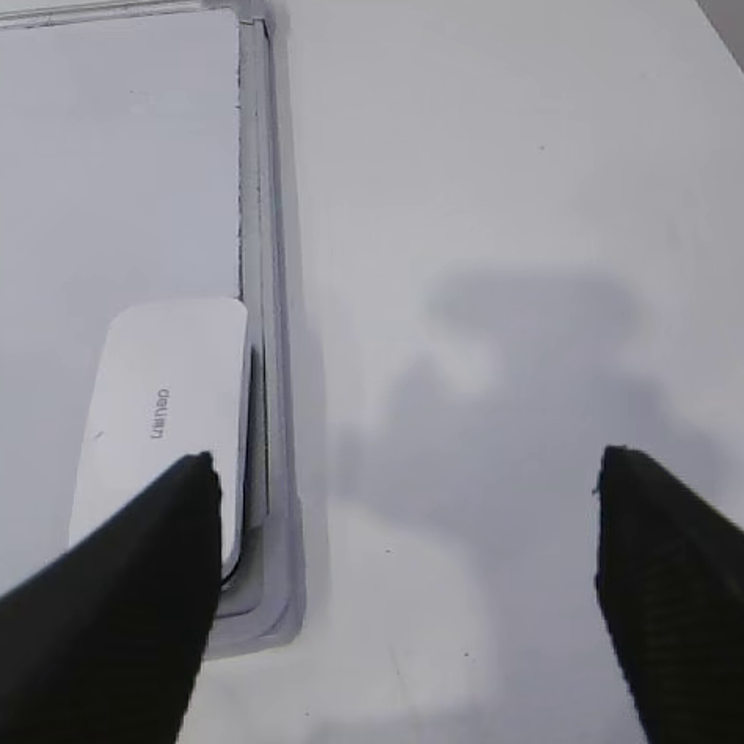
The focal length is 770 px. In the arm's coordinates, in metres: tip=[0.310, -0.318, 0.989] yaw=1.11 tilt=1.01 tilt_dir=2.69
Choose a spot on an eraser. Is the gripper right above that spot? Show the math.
Eraser: at (159, 430)
Spot straight below the gripper: (402, 701)
Offset right in the picture ≈ -0.096 m
Offset up in the picture ≈ 0.095 m
Picture right, in the arm's axes = (cos(yaw), sin(yaw)) = (cos(1.11), sin(1.11)) = (0.445, 0.896)
Picture up, in the arm's axes = (-sin(yaw), cos(yaw)) = (-0.896, 0.445)
Move = offset right × picture right + offset up × picture up = -0.096 × (0.445, 0.896) + 0.095 × (-0.896, 0.445) = (-0.128, -0.044) m
Target = tip + move = (0.310, -0.318) + (-0.128, -0.044) = (0.182, -0.362) m
Distance to move = √((-0.128)² + (-0.044)²) = 0.135 m
Lined up (within 0.02 m)? 0.135 ≥ 0.02, so no
